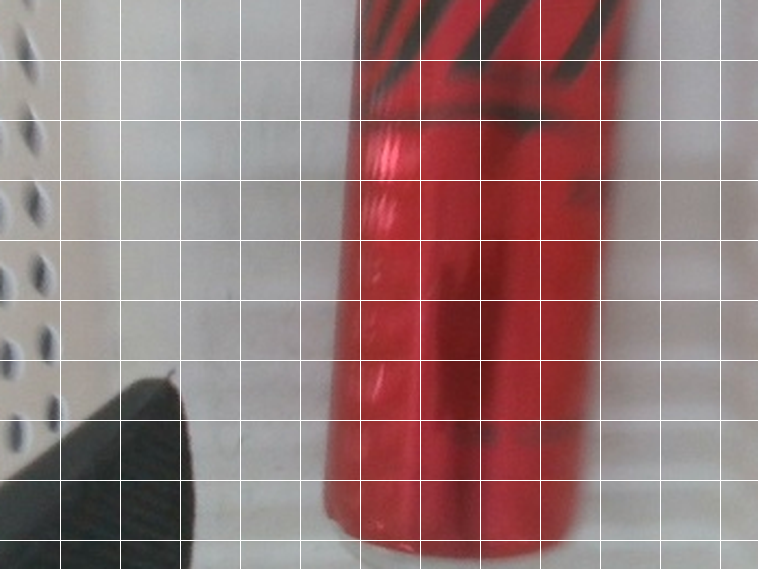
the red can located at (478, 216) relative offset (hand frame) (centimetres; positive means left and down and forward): (0.0, 0.0, 6.8)
